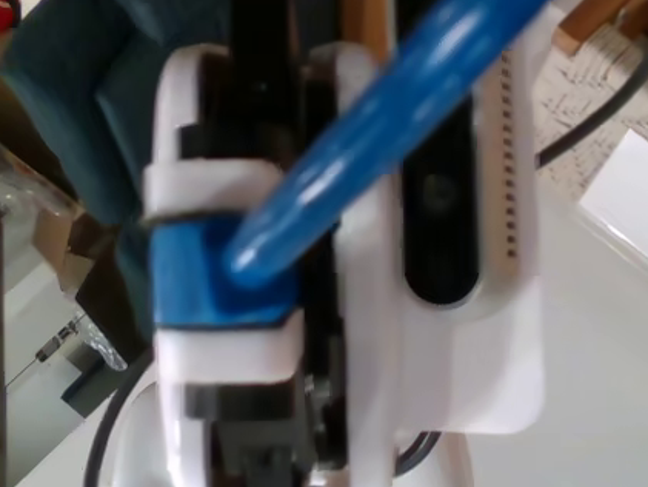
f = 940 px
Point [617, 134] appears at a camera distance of 5.1ft.
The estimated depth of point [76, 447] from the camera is 5.1ft.
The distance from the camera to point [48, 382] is 20.5ft.
